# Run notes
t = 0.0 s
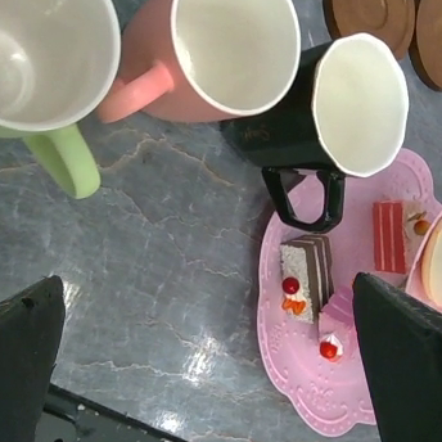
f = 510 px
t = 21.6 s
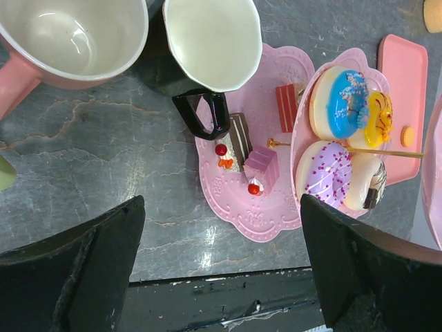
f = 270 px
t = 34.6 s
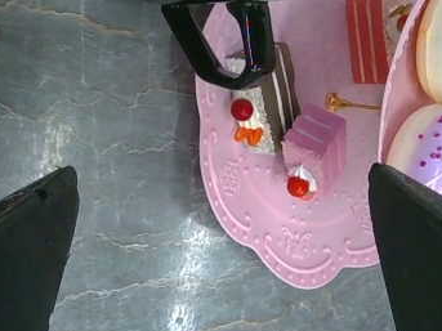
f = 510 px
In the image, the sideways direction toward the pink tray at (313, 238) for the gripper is right.
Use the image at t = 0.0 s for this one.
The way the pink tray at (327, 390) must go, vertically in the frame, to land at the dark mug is up.
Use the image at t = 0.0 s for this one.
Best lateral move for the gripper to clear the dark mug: left.
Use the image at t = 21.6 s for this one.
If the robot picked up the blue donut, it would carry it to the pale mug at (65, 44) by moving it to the left in the frame.
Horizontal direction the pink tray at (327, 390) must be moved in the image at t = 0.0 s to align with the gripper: left.
